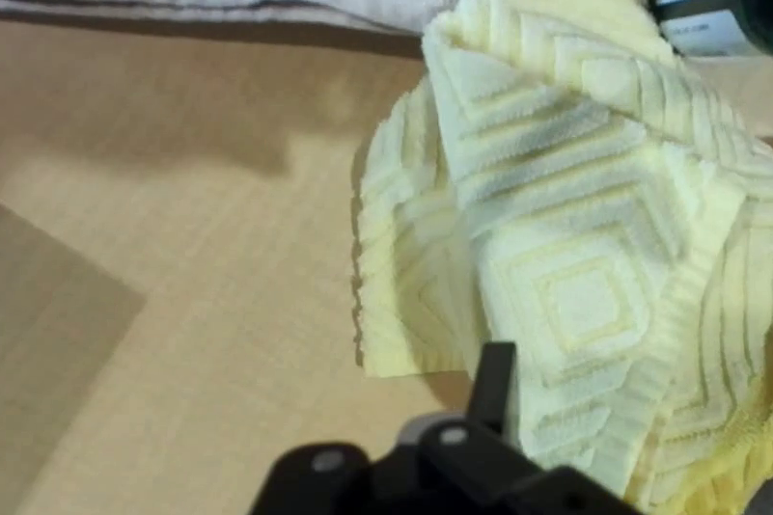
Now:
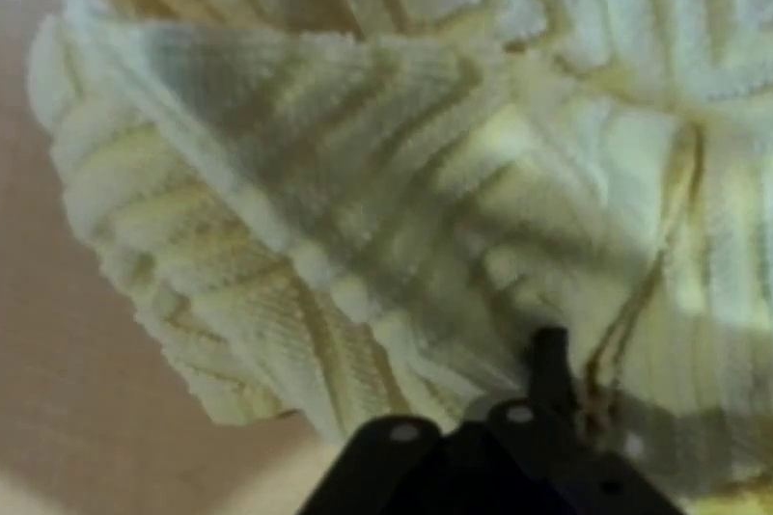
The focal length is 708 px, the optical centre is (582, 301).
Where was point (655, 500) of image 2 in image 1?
on the gripper
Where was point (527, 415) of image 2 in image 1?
on the gripper
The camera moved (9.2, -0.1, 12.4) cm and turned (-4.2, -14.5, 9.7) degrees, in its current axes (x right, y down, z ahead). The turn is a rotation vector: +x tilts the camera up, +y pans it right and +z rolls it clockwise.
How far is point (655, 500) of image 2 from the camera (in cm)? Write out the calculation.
Match in image 1: it moves with the camera, so can't triangulate
Depth by eye ≈ 9.2 cm
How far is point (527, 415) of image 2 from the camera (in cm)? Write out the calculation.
Match in image 1: it moves with the camera, so can't triangulate
Depth by eye ≈ 12.2 cm
